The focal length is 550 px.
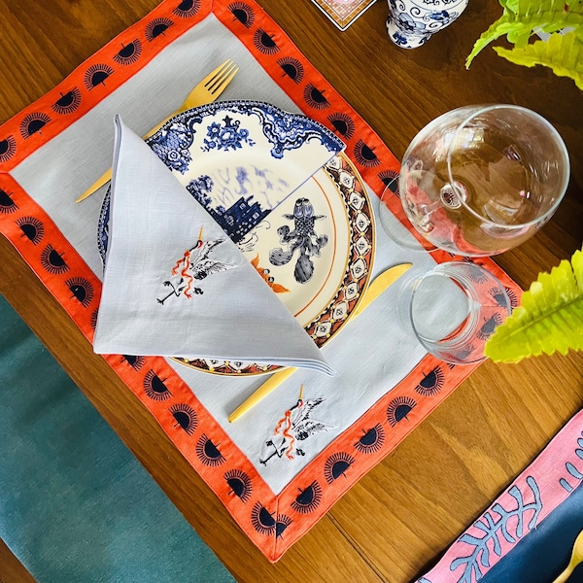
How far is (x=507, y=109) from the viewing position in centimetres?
46

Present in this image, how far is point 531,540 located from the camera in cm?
62

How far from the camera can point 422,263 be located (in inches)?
23.2

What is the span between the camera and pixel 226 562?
0.57 metres

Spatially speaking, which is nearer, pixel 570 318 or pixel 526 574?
pixel 570 318

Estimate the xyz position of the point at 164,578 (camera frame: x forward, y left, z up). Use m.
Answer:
(0.66, 0.15, -0.34)

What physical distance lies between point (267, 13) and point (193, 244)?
0.29m

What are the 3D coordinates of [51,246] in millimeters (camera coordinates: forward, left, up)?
(578, 253, 47)

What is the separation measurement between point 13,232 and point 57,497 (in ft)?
1.09

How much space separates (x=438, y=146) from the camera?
0.46m

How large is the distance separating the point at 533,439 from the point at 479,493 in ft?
0.27

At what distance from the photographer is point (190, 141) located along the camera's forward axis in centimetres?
54

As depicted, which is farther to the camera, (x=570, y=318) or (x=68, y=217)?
(x=68, y=217)

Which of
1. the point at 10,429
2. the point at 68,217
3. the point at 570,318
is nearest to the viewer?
the point at 570,318

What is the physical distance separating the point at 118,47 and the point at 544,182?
0.46 metres

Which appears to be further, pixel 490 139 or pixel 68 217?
pixel 68 217

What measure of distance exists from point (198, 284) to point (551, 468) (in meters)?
0.42

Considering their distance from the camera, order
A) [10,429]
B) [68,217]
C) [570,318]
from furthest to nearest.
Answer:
[10,429], [68,217], [570,318]

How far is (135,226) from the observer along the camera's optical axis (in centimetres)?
51

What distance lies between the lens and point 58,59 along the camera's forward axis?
602mm

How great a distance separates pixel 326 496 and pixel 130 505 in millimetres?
246

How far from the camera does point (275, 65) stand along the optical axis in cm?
61

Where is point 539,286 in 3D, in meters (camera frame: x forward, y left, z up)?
(0.35, -0.16, 0.00)
